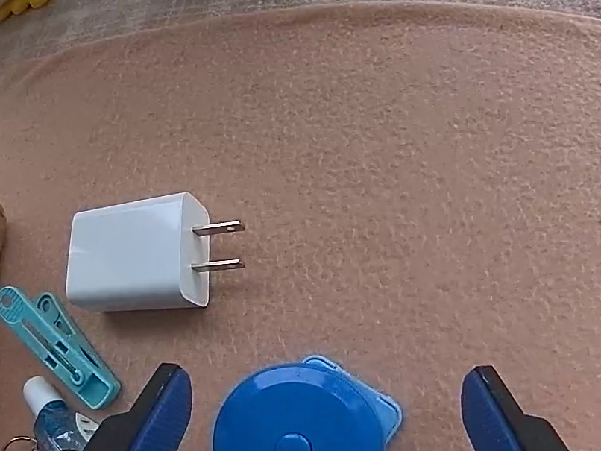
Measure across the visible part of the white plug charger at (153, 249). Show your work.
Actual size ≈ 3.6 cm
Edges: (152, 198), (156, 309)
Size in pixels = √((156 - 152)² + (309 - 198)²) = 111 px
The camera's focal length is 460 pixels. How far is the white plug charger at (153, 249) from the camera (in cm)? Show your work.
Depth = focal length × actual size / size in pixels = 460 × 3.6 / 111 = 14.9 cm
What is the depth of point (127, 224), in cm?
14.4
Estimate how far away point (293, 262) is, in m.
0.155
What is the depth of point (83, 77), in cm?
20.0
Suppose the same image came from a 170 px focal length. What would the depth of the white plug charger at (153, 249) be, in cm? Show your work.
Depth = focal length × actual size / size in pixels = 170 × 3.6 / 111 = 5.5 cm
